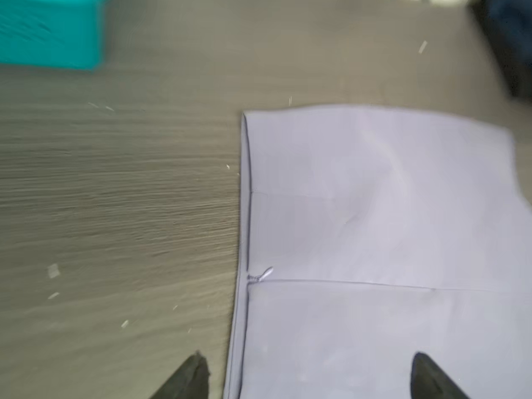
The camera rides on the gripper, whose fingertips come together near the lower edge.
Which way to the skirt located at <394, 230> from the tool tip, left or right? right
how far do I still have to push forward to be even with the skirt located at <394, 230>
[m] 0.223
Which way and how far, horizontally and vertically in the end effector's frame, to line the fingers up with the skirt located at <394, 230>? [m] 0.108 to the right and 0.080 down
